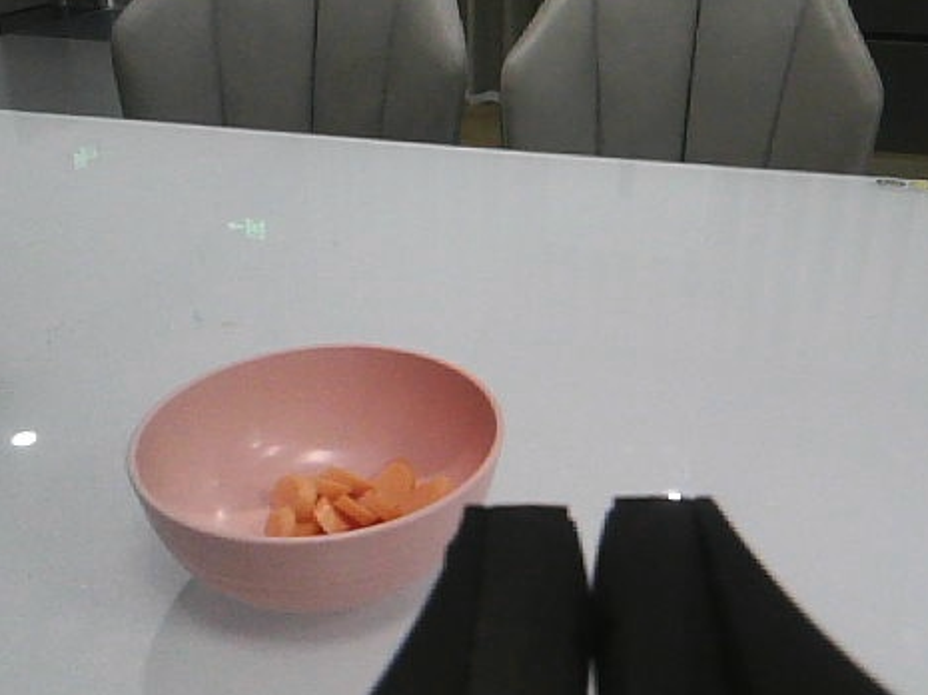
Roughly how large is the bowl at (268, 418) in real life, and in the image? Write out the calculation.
Actual size ≈ 12.2 cm
Opposite edges: (130, 478), (491, 478)
Size in pixels = 491 - 130 = 361 px
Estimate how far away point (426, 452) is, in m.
0.419
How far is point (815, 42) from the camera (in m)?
1.223
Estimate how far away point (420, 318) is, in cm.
58.7
